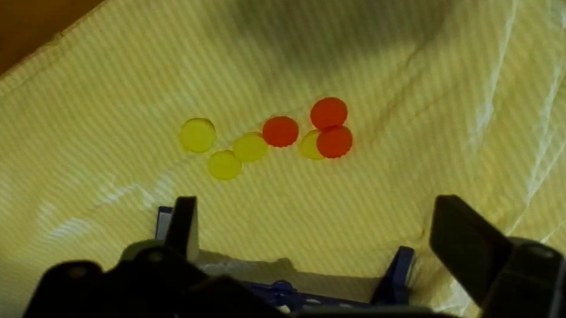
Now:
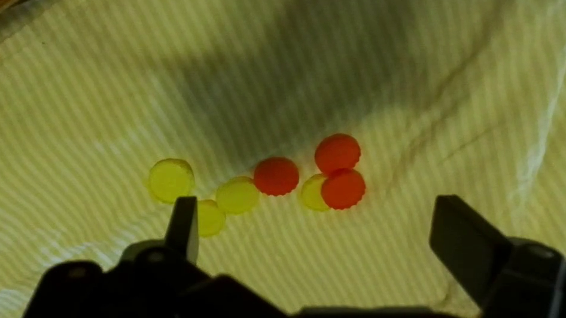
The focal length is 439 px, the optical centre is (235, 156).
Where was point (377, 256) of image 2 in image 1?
[365, 196]
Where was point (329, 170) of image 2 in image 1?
[323, 126]
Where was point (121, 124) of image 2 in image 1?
[159, 91]
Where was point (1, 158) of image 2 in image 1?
[71, 118]
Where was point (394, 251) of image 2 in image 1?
[379, 193]
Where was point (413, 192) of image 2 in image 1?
[391, 144]
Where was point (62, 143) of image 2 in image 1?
[116, 106]
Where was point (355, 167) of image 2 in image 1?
[344, 123]
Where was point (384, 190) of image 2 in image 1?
[367, 142]
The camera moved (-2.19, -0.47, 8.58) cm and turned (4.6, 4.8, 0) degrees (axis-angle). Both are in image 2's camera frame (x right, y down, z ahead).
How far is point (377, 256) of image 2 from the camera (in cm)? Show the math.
Same point in image 1: (365, 196)
Lens distortion: small
With the camera's turn undone = (365, 196) rotated by (-4.6, -4.8, 0) degrees = (327, 231)
Parallax in x = 327 - 377 = -50 px
Pixels from centre = 327 - 235 = 92 px
Depth = (focal length · move right - pixels from centre · move ahead) / parallax = (439 · (-2.19) - 92 · 8.58) / (-50) = (-961.41 - 789.36) / (-50) = -1750.77 / (-50) = 35.0 cm
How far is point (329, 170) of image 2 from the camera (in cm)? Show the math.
Same point in image 1: (323, 126)
Lens distortion: small
With the camera's turn undone = (323, 126) rotated by (-4.6, -4.8, 0) degrees = (285, 161)
Parallax in x = 285 - 329 = -44 px
Pixels from centre = 285 - 235 = 50 px
Depth = (focal length · move right - pixels from centre · move ahead) / parallax = (439 · (-2.19) - 50 · 8.58) / (-44) = (-961.41 - 429) / (-44) = -1390.41 / (-44) = 31.6 cm
